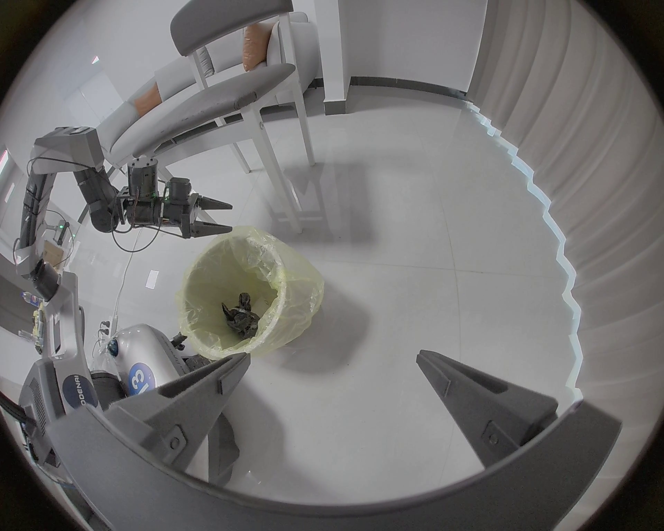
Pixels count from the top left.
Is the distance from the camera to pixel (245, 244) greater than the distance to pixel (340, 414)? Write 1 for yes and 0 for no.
0

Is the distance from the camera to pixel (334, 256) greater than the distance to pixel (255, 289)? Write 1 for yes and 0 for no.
1

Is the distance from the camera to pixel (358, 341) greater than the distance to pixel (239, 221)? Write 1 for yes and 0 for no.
0

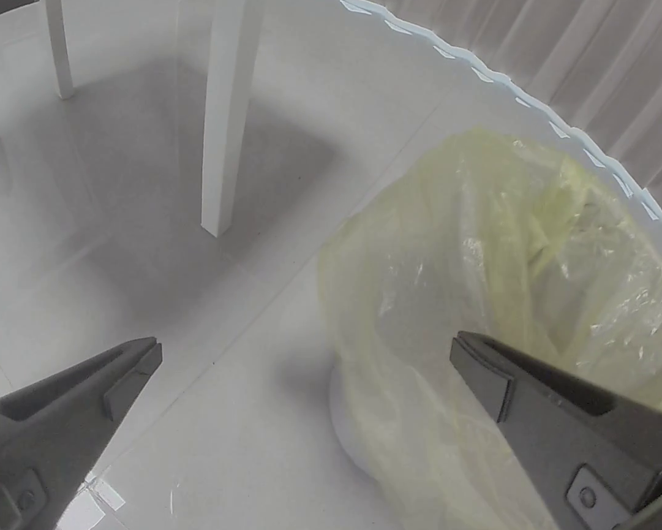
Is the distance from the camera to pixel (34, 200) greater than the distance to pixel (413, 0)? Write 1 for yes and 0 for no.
0

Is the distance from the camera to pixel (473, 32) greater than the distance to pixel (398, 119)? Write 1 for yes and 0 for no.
1

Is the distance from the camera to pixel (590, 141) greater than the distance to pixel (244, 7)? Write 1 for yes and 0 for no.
1

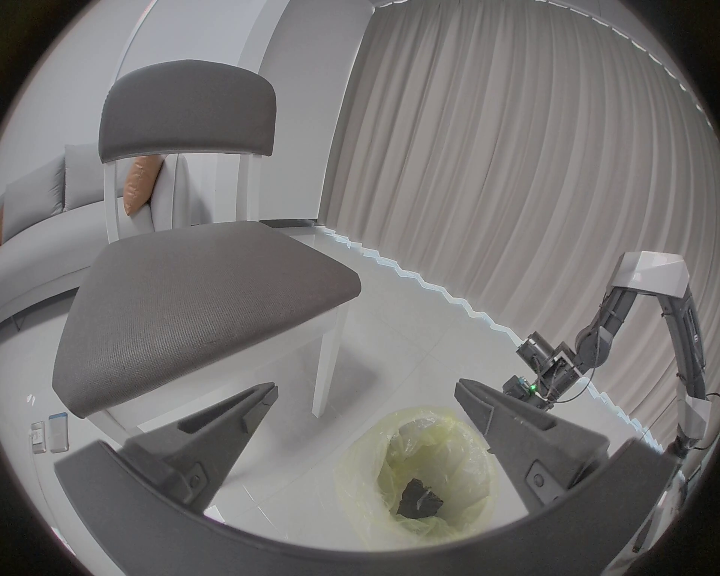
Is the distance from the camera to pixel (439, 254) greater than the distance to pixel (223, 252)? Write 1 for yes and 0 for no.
1

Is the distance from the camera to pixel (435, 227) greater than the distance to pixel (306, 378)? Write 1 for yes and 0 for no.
1

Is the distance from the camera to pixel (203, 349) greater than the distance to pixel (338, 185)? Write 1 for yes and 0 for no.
0

